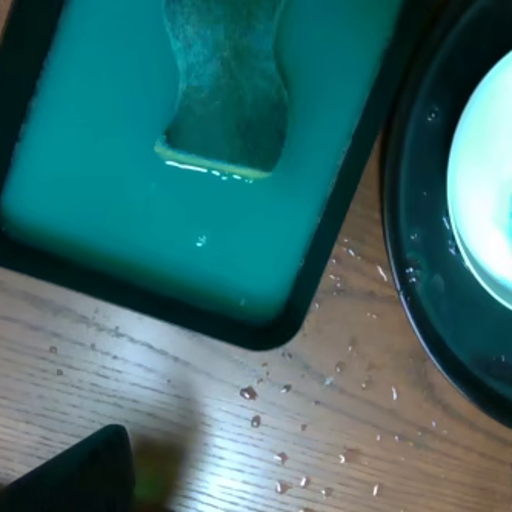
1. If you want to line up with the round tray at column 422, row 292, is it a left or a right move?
Confirmed: right.
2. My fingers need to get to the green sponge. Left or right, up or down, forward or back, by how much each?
You'd move 2.1 inches left, 1.9 inches up and 8.5 inches forward.
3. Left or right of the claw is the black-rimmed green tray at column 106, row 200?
It's left for the black-rimmed green tray at column 106, row 200.
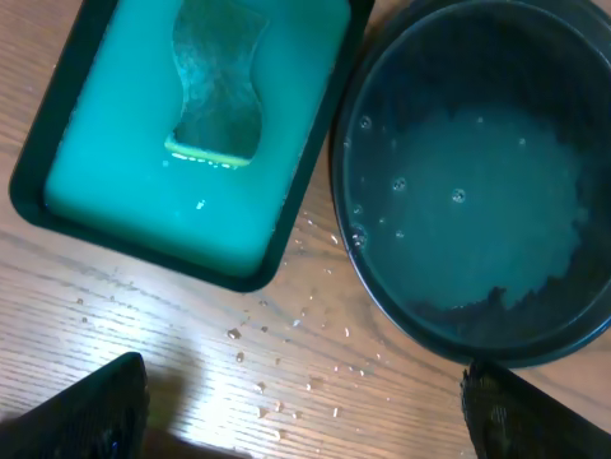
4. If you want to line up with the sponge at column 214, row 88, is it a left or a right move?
Confirmed: left.
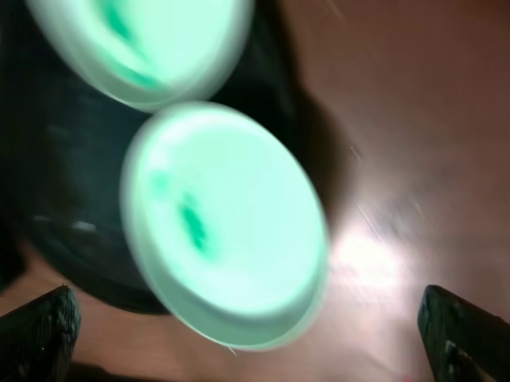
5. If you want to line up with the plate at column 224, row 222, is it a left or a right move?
Confirmed: left.
